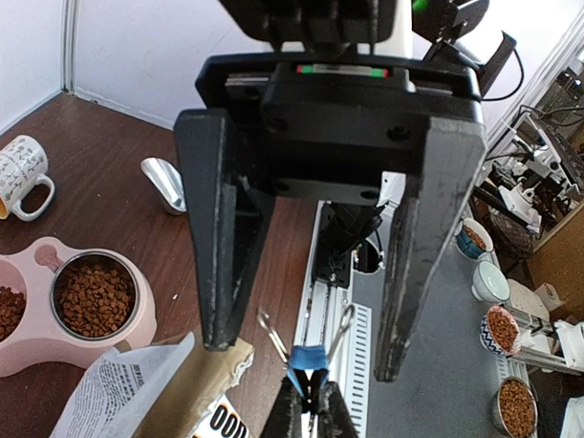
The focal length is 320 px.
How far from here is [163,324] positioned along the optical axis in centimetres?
39.5

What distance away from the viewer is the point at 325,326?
484 millimetres

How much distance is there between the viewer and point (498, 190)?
112.3 centimetres

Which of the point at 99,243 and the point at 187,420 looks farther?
the point at 99,243

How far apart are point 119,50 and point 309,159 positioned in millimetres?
735

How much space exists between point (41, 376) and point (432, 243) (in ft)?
1.441

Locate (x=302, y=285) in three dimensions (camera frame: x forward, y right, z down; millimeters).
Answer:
(526, 17, 110)

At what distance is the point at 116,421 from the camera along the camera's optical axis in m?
0.115

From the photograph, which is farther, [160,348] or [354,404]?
[354,404]

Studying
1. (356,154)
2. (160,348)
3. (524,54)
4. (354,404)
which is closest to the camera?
(356,154)

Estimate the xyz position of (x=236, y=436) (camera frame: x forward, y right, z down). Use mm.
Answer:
(180, -39, 145)

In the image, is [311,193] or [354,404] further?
[354,404]

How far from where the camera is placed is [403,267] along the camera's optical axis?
8.6 centimetres

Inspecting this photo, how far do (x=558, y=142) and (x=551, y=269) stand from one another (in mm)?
2407

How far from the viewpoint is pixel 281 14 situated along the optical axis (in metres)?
0.065

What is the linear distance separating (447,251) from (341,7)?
0.785 m

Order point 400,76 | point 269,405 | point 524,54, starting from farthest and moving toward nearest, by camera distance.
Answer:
point 524,54
point 269,405
point 400,76

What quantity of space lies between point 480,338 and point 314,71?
687 mm

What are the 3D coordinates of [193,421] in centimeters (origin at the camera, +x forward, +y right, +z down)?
(13.2, -4.9, 9.8)

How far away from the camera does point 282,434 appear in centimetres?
6.2

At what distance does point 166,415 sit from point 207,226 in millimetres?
102

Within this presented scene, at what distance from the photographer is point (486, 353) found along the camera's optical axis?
55.1 centimetres

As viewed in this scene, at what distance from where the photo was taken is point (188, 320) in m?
0.413
